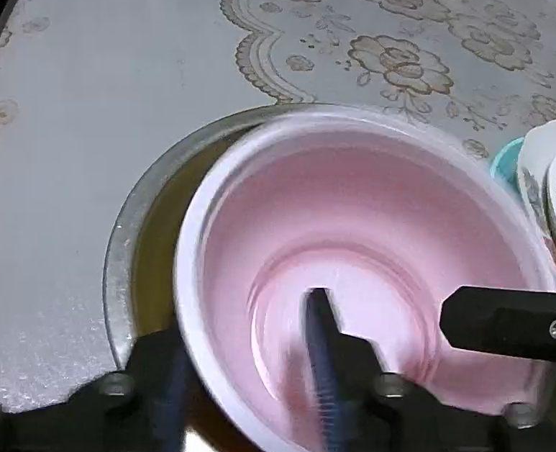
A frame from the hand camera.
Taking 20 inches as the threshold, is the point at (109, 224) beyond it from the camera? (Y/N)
N.
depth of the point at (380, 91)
12.2 inches.
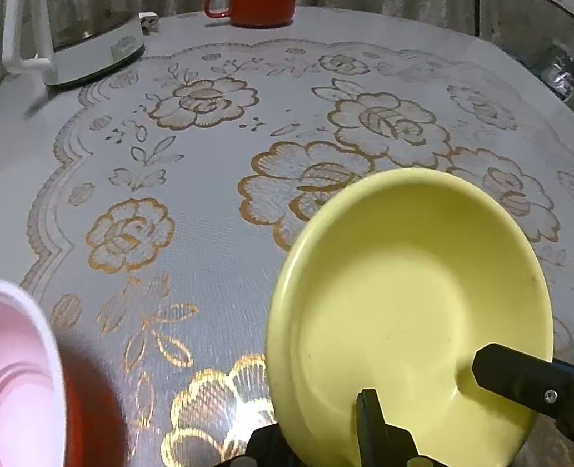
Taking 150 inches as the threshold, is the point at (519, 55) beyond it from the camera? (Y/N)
N.
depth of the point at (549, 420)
5.0 inches.
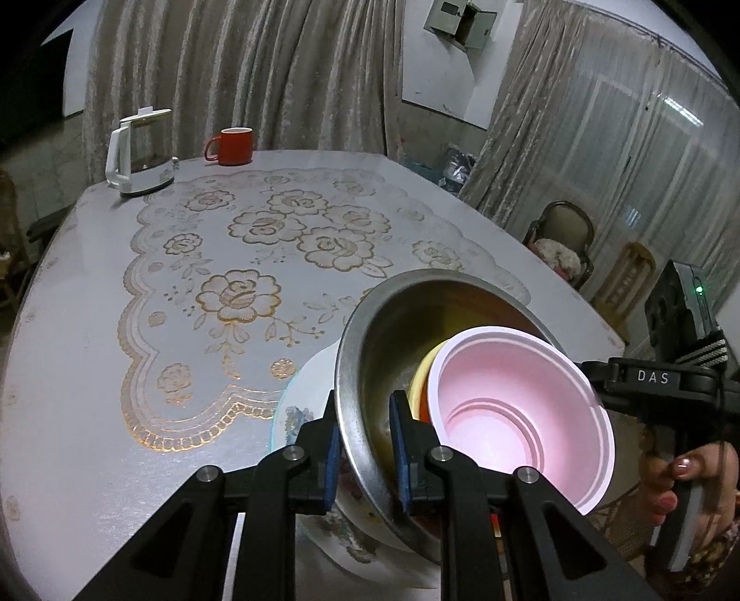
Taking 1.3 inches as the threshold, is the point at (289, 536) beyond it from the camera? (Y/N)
Y.
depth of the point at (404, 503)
2.6 inches.
